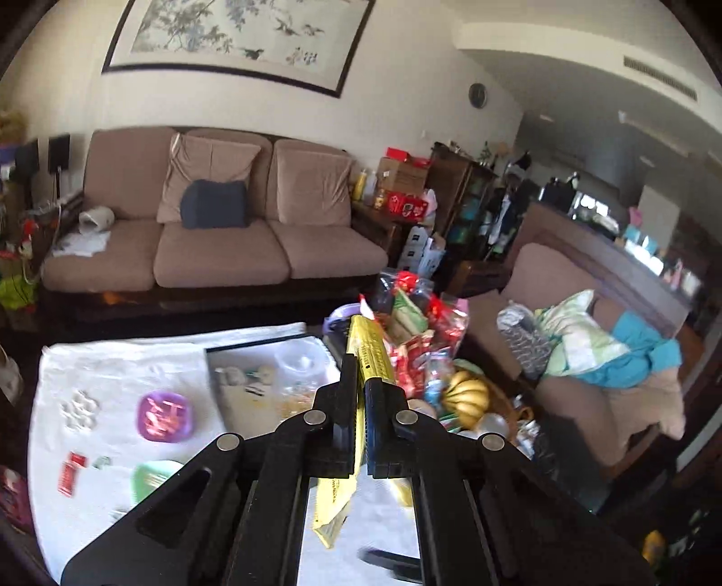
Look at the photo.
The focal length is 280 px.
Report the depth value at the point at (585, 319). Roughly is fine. 1.1 m
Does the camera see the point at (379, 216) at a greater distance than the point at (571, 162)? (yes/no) no
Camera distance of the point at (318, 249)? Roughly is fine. 1.4 m
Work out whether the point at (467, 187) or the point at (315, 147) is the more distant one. the point at (467, 187)
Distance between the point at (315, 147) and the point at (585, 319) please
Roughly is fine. 1.9 m
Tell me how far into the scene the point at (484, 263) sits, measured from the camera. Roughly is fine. 1.5 m
